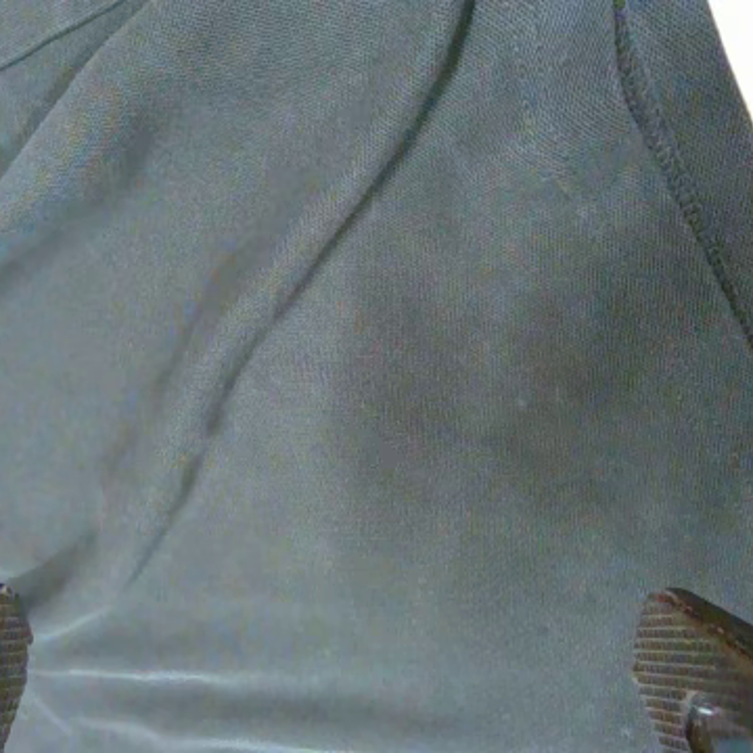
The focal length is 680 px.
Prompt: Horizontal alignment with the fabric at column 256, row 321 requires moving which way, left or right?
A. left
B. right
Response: A

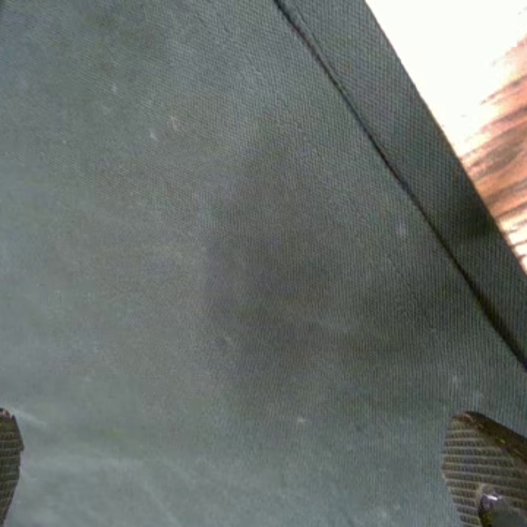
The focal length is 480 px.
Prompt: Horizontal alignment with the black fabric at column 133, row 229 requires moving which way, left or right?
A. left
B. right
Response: A

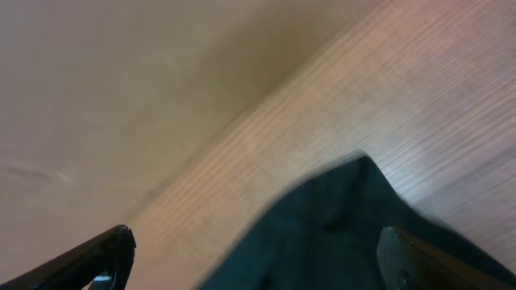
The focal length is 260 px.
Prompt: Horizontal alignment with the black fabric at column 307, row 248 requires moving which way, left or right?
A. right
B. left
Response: A

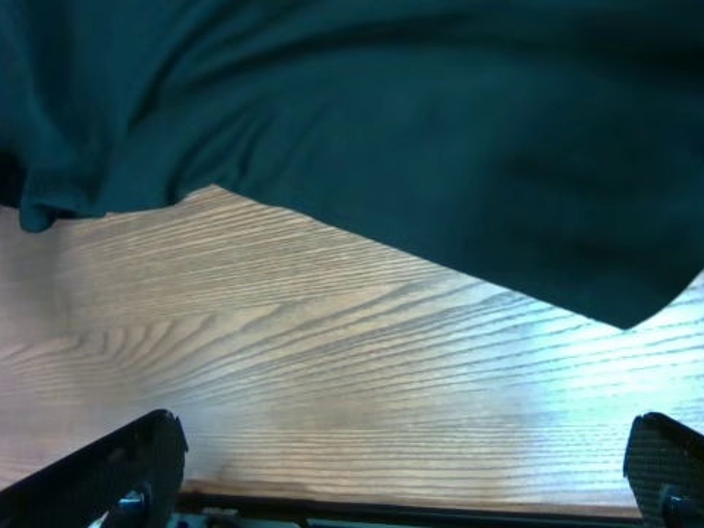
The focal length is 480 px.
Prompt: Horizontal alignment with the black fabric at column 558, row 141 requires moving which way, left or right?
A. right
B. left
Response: A

